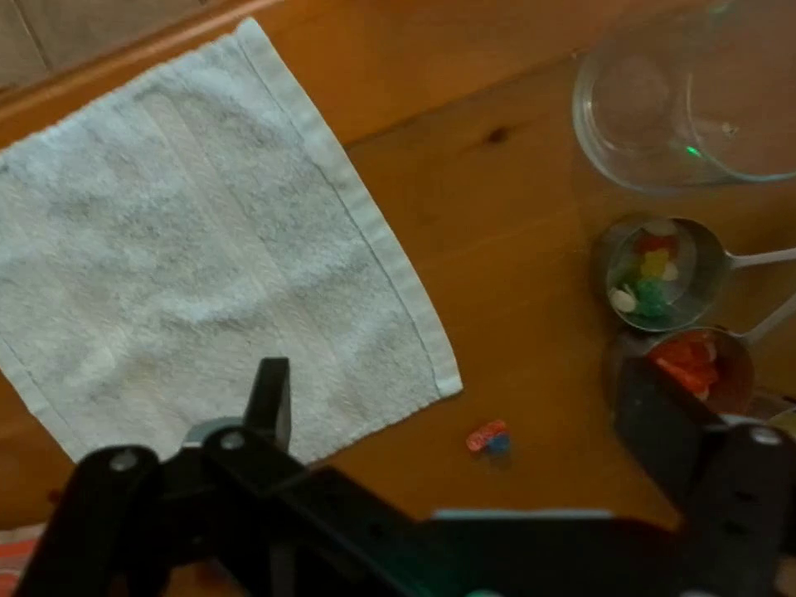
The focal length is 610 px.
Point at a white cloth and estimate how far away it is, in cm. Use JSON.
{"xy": [163, 248], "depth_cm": 33.3}
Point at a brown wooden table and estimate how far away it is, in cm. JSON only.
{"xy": [471, 207], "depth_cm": 33.4}
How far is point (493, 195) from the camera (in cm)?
33.3
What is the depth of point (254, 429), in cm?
12.2
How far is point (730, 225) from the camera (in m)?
0.34
